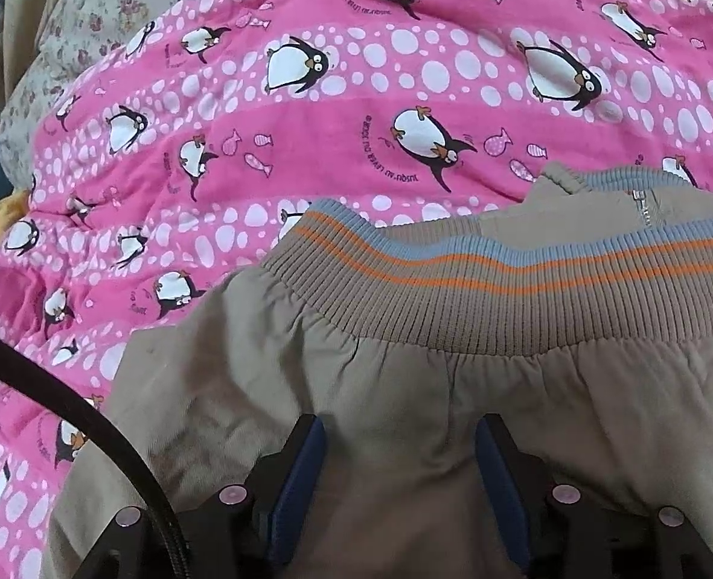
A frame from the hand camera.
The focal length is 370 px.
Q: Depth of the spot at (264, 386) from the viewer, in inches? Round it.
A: 5
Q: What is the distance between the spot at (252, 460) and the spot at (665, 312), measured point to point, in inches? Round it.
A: 5
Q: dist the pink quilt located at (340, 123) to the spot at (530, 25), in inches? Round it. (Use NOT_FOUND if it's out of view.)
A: 6
